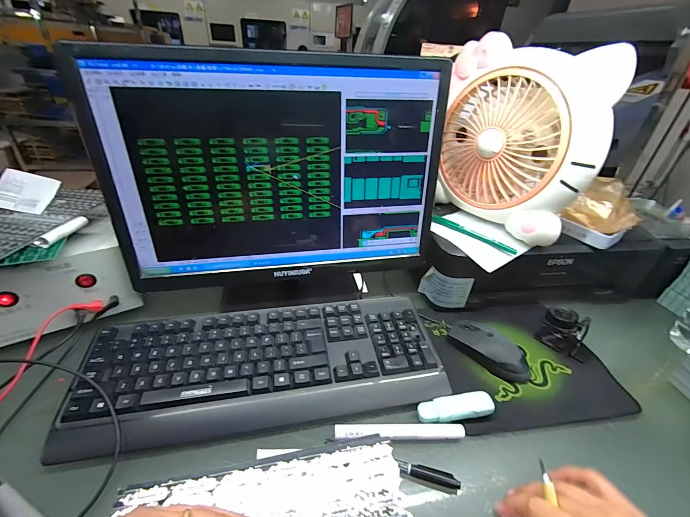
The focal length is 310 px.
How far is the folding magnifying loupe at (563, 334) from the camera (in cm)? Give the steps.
Edge pixels: (534, 334), (586, 358)
Physical span parallel to the image plane: about 8.4 cm
Apparent span = sqrt((586 - 534)^2 + (358 - 334)^2) = 57 px
Depth = focal length * physical span / apparent span = 310 * 8.4 / 57 = 45.7 cm
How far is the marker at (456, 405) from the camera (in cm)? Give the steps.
Edge pixels: (417, 414), (494, 401)
Physical span parallel to the image plane: about 9.2 cm
Apparent span = sqrt((494 - 417)^2 + (414 - 401)^2) = 78 px
Depth = focal length * physical span / apparent span = 310 * 9.2 / 78 = 36.6 cm
